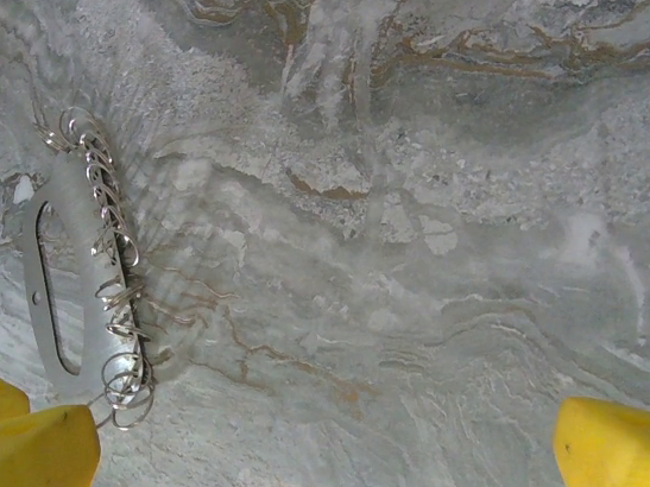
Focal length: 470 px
pixel (445, 212)/pixel (5, 368) farther from lens: Pixel (5, 368)
pixel (178, 150) depth estimate: 0.23 meters
camera range to pixel (637, 318): 0.14 meters
